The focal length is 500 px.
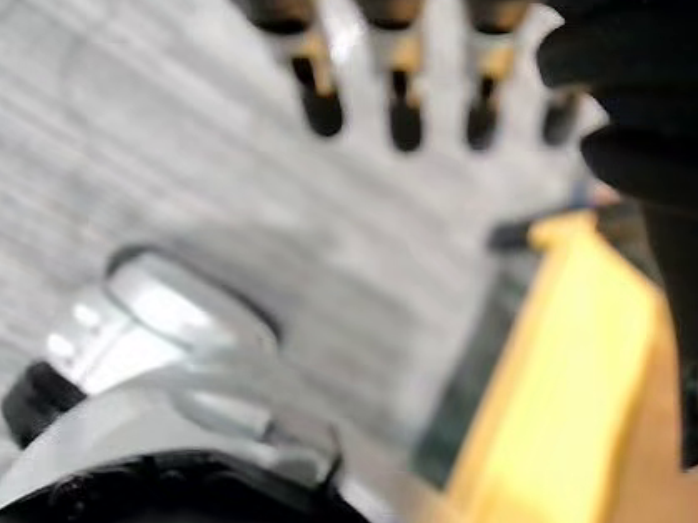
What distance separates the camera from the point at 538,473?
1.602ft

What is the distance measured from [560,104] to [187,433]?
16.8 centimetres

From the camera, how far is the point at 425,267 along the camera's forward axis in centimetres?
68.7

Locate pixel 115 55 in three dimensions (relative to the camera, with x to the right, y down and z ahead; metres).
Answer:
(-0.238, -0.215, 0.559)

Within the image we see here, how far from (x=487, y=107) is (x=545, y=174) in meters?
0.692

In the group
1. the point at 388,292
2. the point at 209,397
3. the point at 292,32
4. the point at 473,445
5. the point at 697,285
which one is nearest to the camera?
the point at 697,285

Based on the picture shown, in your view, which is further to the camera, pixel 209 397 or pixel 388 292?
pixel 388 292

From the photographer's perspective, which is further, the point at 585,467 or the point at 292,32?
the point at 585,467

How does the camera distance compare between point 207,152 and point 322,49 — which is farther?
point 207,152

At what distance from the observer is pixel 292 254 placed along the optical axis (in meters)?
0.617

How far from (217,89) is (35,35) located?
168mm

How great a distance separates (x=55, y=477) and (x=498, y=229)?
2.090 feet

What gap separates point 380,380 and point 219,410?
18.33 inches

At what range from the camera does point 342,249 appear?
2.103ft

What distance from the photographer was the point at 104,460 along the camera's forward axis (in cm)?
13.0

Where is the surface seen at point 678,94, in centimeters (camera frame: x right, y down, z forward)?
(4.0, -2.1, 5.6)

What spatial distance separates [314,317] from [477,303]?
24.6 cm

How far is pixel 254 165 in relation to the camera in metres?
0.606

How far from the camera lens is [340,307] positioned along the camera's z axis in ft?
2.082

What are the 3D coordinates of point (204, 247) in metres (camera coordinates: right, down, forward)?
(-0.155, -0.016, 0.580)

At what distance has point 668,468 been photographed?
1.505ft

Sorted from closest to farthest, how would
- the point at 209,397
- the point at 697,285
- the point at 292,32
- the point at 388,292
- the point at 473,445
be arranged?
the point at 697,285 < the point at 292,32 < the point at 209,397 < the point at 473,445 < the point at 388,292

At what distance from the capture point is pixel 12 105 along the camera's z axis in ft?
1.718
